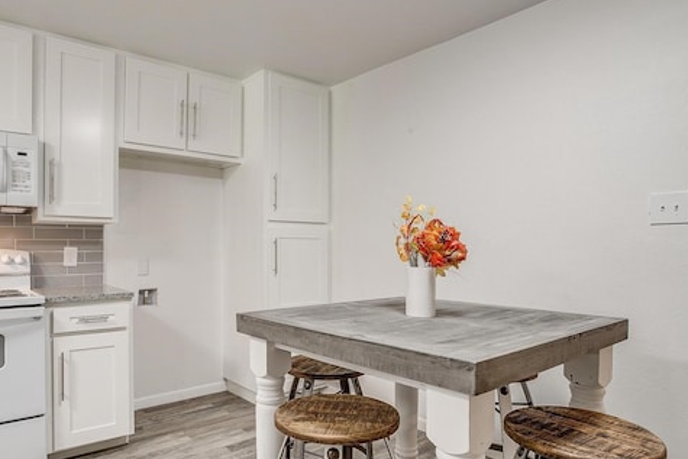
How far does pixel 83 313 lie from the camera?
7.84ft

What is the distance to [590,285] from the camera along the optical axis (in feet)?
7.48

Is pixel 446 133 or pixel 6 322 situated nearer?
pixel 6 322

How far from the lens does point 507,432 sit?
1.37 meters

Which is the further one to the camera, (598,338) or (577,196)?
(577,196)

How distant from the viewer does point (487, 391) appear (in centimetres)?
112

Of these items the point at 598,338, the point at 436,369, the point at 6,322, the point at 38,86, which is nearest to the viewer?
the point at 436,369

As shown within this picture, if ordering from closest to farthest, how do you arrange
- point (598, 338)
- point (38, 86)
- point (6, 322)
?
point (598, 338)
point (6, 322)
point (38, 86)

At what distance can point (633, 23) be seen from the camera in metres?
2.22

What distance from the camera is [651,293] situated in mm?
2116

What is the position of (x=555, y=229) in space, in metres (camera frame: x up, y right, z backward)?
(-0.01, 1.02, -2.41)

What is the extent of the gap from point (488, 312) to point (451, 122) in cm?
133

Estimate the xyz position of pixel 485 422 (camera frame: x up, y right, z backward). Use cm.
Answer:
(-47, 34, -117)

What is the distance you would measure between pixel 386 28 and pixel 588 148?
124 centimetres

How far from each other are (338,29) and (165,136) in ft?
4.11

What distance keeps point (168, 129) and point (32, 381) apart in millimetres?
1676

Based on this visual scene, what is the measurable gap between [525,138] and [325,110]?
1542mm

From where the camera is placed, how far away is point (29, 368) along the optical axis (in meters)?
2.15

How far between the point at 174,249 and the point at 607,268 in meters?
2.67

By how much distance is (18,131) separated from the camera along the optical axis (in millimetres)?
2387

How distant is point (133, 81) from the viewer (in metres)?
2.87

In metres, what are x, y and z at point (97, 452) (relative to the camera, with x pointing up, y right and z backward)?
(-1.24, -1.37, -2.44)
